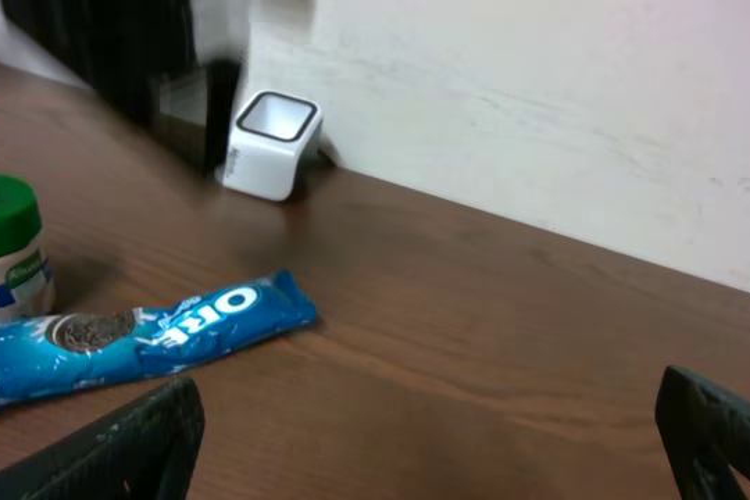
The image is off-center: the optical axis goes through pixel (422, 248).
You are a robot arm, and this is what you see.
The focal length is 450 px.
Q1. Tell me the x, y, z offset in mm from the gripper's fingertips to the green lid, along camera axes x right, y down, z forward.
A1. (-225, -53, 150)

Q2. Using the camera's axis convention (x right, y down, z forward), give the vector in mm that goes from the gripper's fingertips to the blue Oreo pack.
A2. (-200, 23, 148)

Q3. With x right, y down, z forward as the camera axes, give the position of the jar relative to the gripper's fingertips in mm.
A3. (-233, -19, 162)

